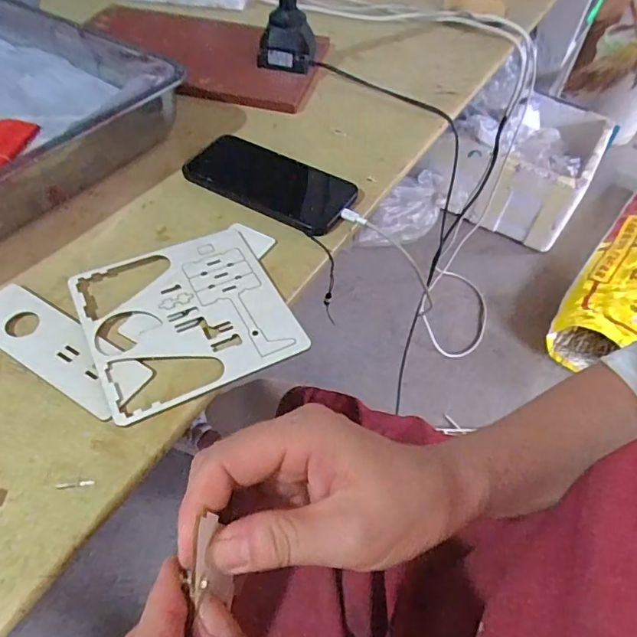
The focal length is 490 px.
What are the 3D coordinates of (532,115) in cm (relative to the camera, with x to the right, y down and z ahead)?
(70.3, -66.7, 161.7)

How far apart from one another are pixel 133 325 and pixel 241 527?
7.89 inches

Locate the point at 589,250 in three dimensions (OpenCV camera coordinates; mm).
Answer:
(872, -218, 1581)

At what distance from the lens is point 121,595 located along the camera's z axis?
918 mm

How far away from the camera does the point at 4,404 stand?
12.75 inches

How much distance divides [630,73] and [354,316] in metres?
1.331

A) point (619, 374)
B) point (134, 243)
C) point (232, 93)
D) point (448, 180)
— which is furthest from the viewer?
point (448, 180)

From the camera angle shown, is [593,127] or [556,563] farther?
[593,127]

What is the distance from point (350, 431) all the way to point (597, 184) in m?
2.204

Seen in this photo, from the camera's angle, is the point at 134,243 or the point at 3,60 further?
the point at 3,60

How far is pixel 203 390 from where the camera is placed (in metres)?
0.332

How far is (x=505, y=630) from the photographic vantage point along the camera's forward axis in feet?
0.871

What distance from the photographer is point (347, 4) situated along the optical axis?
31.55 inches

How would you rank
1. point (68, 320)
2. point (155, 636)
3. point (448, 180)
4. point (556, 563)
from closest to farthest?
point (155, 636)
point (556, 563)
point (68, 320)
point (448, 180)

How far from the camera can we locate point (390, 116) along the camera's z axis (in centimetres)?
60.2

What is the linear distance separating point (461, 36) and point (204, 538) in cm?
81.0

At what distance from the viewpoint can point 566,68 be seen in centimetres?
196.9

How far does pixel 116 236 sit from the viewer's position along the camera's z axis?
1.409 feet

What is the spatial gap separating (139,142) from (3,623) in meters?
0.419

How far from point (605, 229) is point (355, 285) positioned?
35.32 inches

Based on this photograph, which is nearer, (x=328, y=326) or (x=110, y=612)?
(x=110, y=612)

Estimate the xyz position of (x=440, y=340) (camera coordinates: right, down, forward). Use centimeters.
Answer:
(32.5, 5.8, 131.1)

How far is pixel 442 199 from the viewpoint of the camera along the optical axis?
4.860 ft
